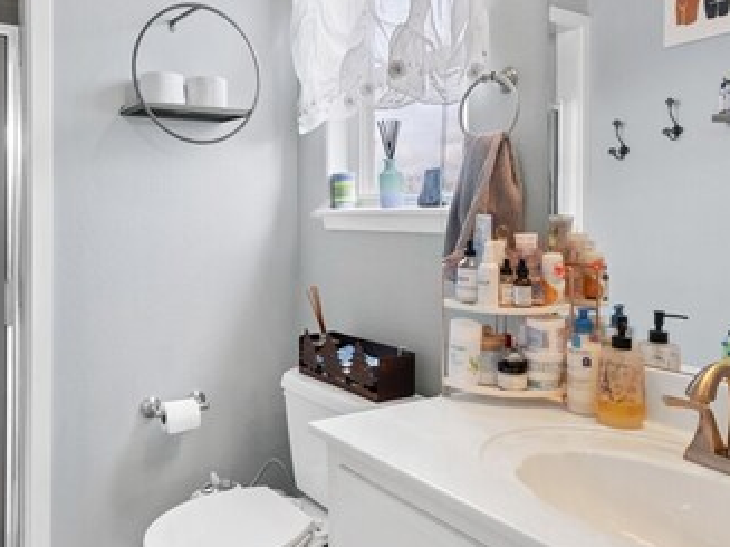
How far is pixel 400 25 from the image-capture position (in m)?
1.64

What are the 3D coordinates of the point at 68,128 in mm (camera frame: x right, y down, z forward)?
(-855, -417, 1662)

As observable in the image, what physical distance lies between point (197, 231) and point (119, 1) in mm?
742

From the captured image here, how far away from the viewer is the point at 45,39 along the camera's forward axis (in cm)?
157

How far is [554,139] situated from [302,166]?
973 millimetres

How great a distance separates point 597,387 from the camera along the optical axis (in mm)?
1333

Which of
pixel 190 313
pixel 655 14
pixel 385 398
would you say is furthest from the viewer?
pixel 190 313

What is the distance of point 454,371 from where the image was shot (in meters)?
1.45

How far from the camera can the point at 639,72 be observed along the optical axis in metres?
1.28

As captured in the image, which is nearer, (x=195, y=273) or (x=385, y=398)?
(x=385, y=398)

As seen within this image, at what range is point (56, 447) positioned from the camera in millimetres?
1725

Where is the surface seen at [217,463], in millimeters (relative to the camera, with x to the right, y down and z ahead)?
(-498, 620, 2072)

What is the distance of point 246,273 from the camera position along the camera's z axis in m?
2.10

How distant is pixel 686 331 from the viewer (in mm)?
1272

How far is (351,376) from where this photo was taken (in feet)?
5.77

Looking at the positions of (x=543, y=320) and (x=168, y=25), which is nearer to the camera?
(x=543, y=320)

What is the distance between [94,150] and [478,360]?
120 centimetres

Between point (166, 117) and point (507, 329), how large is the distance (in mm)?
1147

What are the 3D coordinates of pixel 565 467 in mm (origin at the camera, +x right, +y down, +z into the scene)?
(325, 323, 1174)

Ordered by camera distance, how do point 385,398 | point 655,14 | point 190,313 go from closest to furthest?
point 655,14 → point 385,398 → point 190,313

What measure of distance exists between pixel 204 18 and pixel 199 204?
0.60 metres

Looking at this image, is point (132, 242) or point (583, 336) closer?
point (583, 336)

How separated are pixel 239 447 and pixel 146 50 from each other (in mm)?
1327
